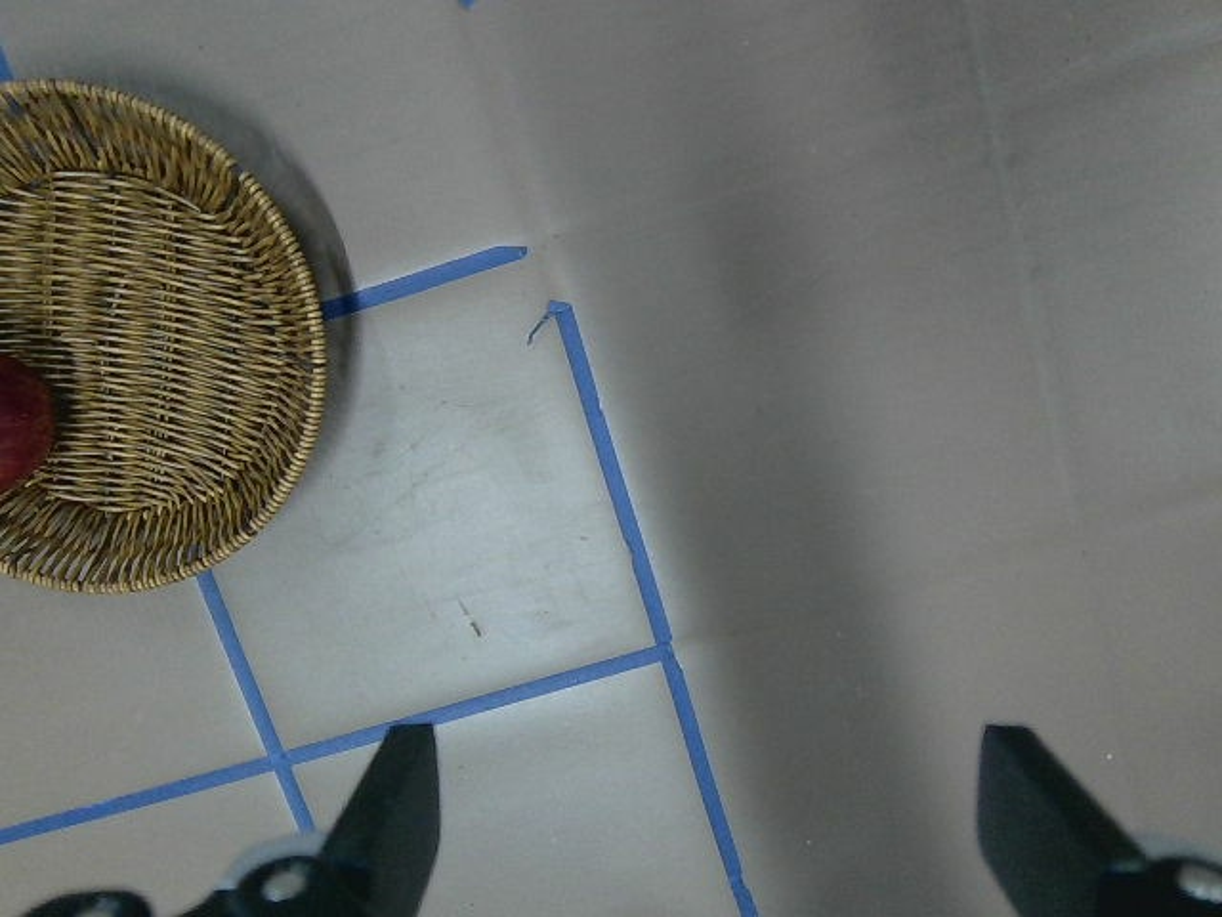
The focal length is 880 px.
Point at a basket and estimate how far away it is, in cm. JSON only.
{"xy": [155, 325], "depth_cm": 45.9}
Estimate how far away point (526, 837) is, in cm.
52.1
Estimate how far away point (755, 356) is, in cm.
47.0
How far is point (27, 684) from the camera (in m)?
0.50
